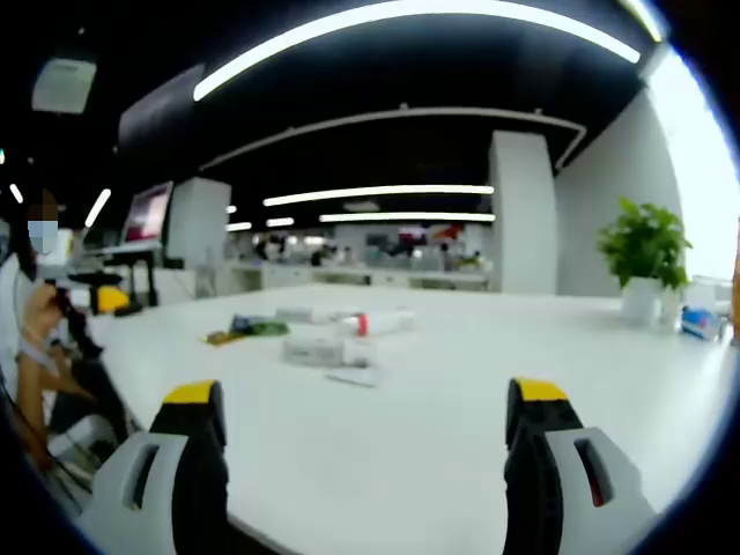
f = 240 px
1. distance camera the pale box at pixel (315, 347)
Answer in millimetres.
Close to 292 millimetres.
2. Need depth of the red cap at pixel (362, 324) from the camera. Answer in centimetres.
43.6 centimetres, roughly.
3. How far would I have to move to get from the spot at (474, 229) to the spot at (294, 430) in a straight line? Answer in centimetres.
roughly 540.2 centimetres
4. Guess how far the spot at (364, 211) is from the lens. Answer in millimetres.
About 4997 millimetres from the camera.
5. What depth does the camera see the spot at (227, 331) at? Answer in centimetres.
Depth: 40.0 centimetres.
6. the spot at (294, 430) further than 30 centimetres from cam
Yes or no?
no
